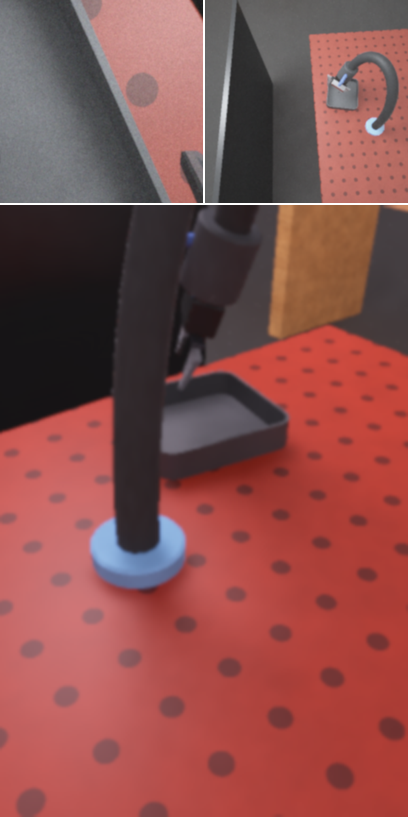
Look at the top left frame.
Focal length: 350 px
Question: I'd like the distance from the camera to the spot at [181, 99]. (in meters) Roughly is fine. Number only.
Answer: 0.20

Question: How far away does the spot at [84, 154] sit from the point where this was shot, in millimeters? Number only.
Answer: 189

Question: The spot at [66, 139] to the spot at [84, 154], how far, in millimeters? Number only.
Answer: 13

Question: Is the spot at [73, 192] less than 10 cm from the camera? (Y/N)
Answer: N

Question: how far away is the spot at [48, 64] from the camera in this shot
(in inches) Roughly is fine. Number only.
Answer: 7

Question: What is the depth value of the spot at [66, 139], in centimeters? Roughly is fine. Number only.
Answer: 19

